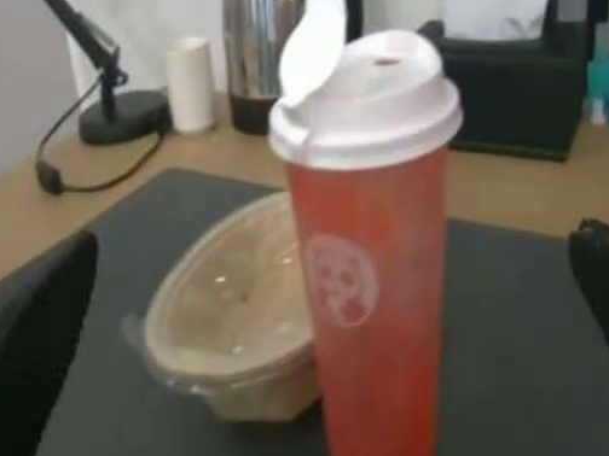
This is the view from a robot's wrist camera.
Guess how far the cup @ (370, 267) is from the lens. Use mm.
roughly 261 mm
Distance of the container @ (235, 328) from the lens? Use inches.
roughly 17.5 in
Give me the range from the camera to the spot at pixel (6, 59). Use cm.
roughly 115.2 cm
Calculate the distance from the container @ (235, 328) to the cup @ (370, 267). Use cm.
roughly 20.6 cm
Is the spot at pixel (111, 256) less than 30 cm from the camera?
no
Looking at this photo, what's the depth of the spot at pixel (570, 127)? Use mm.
roughly 643 mm
